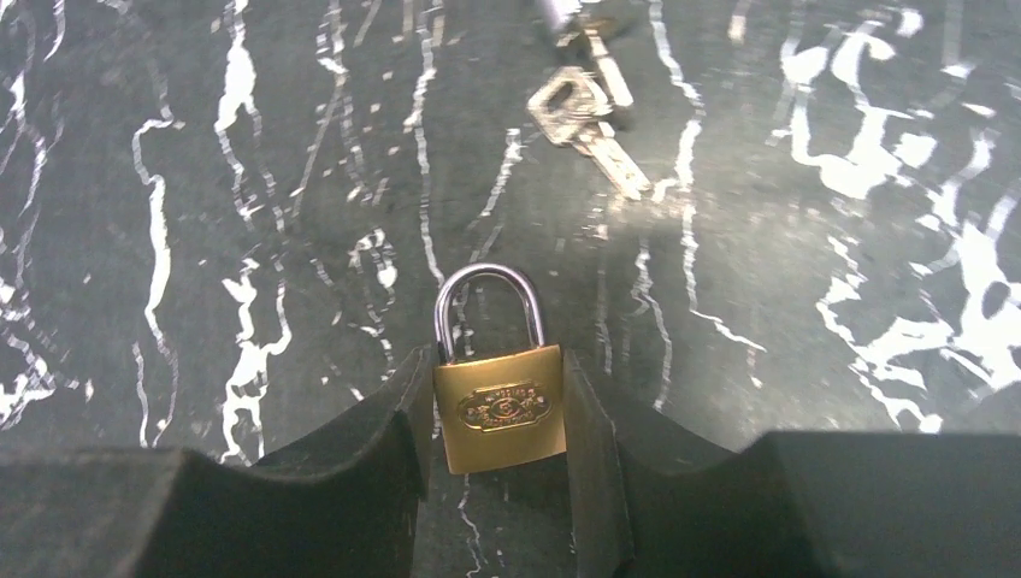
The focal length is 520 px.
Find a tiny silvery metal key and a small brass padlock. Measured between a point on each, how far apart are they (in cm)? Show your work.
Tiny silvery metal key: at (568, 119), depth ≈ 14.7 cm
Small brass padlock: at (501, 391), depth ≈ 14.6 cm
Gap in the image plane ≈ 7.9 cm
Depth gap = 14.7 - 14.6 = 0.1 cm
Distance = √(gap in the image plane² + depth gap²) = √(7.9² + 0.1²) = 7.9 cm
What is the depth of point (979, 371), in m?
0.129
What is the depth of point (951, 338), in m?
0.129
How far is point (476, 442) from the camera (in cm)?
14.8
